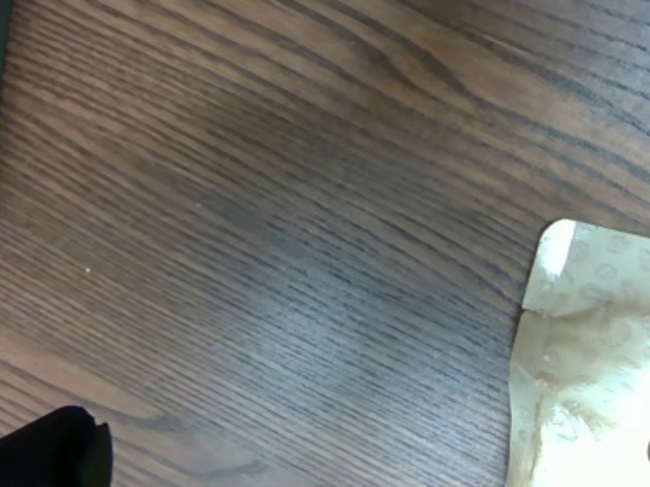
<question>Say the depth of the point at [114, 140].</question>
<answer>about 7.2 inches</answer>
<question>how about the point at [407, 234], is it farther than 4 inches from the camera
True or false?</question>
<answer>true</answer>
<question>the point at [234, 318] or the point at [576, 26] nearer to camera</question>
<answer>the point at [576, 26]</answer>
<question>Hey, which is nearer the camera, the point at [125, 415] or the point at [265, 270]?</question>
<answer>the point at [265, 270]</answer>
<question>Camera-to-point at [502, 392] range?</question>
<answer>about 6.9 inches</answer>
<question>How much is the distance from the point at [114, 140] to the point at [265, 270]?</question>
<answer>about 2.5 inches</answer>
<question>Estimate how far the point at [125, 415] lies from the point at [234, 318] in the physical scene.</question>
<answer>about 2.7 inches</answer>
